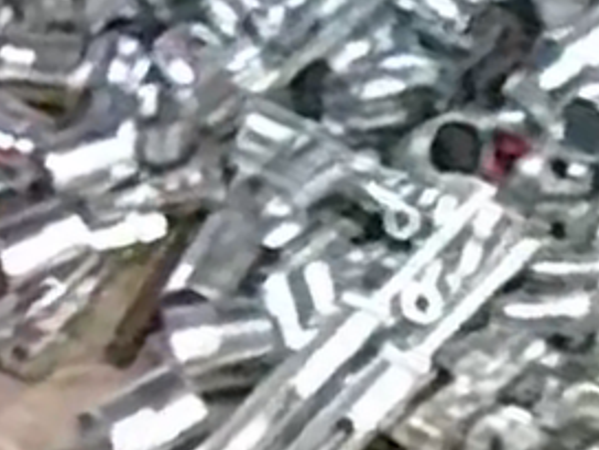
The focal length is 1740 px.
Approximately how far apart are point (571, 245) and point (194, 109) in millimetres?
166

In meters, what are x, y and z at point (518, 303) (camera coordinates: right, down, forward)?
(0.070, 0.025, 0.557)

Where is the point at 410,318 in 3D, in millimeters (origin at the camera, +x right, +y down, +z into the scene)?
(35, 30, 554)

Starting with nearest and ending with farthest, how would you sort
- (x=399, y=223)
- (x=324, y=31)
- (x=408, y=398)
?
(x=408, y=398)
(x=399, y=223)
(x=324, y=31)

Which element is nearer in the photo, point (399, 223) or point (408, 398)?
point (408, 398)

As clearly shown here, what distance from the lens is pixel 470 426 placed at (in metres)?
0.52

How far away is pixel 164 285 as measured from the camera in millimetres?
605

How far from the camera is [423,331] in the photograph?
0.55m

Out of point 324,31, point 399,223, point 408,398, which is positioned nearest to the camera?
point 408,398

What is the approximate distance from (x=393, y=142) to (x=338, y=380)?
0.444 ft

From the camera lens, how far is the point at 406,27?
68.1 cm

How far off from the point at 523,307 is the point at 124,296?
5.65 inches

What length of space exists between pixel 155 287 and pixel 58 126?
0.10 metres

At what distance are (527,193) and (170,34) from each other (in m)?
0.19

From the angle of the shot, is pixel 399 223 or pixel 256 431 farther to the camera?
pixel 399 223

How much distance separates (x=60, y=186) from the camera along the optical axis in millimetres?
648

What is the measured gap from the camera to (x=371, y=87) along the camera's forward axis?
0.65 m

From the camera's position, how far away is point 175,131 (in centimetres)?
66.3

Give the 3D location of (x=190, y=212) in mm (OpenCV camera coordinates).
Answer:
(-40, -4, 638)

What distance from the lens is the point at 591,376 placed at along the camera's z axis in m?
0.51

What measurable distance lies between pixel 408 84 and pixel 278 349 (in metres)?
0.13

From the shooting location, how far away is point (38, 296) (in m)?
0.60
